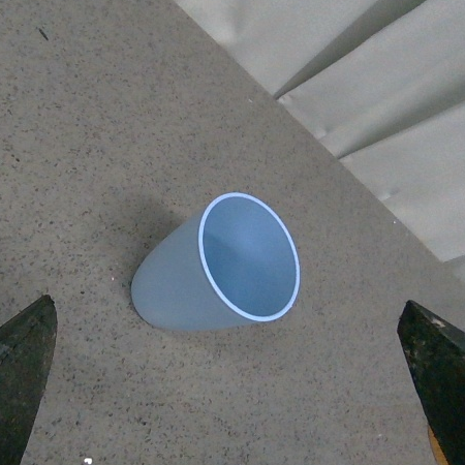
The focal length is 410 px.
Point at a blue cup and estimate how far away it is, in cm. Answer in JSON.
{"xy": [225, 271], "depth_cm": 30.1}
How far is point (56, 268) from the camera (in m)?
0.277
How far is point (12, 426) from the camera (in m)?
0.082
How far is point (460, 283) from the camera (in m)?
0.668
